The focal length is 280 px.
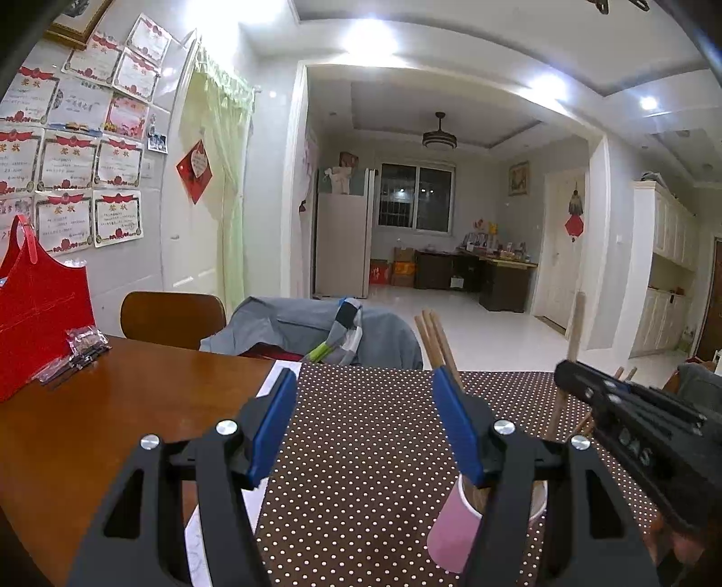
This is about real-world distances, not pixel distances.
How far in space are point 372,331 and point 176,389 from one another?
0.43 m

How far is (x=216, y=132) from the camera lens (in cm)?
134.6

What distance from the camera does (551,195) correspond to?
286.6 cm

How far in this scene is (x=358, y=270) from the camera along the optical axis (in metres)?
3.56

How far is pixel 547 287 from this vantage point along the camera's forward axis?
123.31 inches

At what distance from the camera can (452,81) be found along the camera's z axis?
1.73 m

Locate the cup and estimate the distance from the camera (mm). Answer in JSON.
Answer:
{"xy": [451, 528], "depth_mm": 150}

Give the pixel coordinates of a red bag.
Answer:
(36, 307)

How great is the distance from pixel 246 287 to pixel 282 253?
42.2cm

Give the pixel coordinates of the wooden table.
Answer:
(113,407)

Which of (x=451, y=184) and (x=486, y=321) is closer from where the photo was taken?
(x=486, y=321)

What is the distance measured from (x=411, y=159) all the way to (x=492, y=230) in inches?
72.78

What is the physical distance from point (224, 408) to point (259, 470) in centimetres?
37.4

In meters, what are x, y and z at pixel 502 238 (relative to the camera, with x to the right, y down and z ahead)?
(2.313, -1.053, 4.132)

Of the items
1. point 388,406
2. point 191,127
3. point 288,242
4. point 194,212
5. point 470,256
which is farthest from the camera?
point 470,256

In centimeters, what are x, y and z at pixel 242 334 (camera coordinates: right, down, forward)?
(-27.8, 7.6, 59.5)

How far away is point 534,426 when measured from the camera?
352 millimetres

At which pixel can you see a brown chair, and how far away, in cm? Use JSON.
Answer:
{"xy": [172, 316], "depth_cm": 66.9}

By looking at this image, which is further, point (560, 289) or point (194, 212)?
point (560, 289)

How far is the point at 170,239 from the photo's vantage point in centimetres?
121.3

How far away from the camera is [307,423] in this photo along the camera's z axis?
36.5 centimetres
